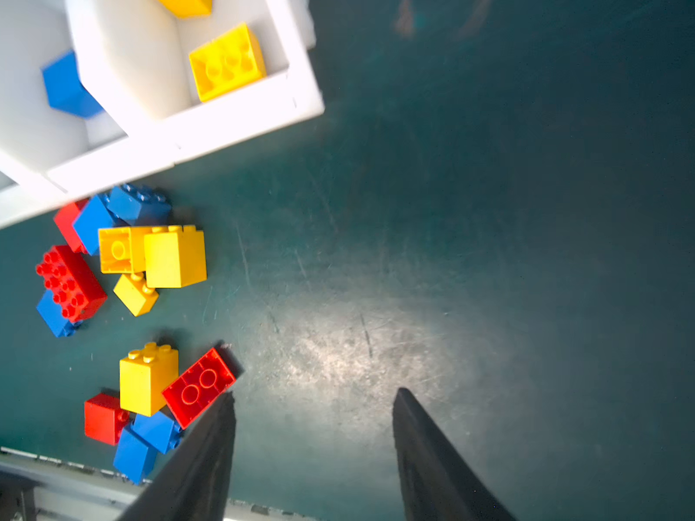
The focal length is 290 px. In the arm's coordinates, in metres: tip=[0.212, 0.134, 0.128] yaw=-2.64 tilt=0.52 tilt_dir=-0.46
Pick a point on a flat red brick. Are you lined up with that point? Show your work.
Flat red brick: at (199, 387)
Going straight down, the gripper lands at: (356, 313)
Offset right in the image ≈ -0.123 m
Offset up in the image ≈ -0.062 m
Image right, in the arm's axes = (cos(yaw), sin(yaw)) = (cos(-2.64), sin(-2.64)) = (-0.877, -0.481)
Image up, in the arm's axes = (-sin(yaw), cos(yaw)) = (0.481, -0.877)
Move = offset right × image right + offset up × image up = -0.123 × (-0.877, -0.481) + (-0.062) × (0.481, -0.877) = (0.078, 0.114) m
New position = tip + move = (0.212, 0.134) + (0.078, 0.114) = (0.290, 0.248) m
Distance to move = √(0.078² + 0.114²) = 0.138 m
Lined up (within 0.02 m)? 0.138 ≥ 0.02, so no
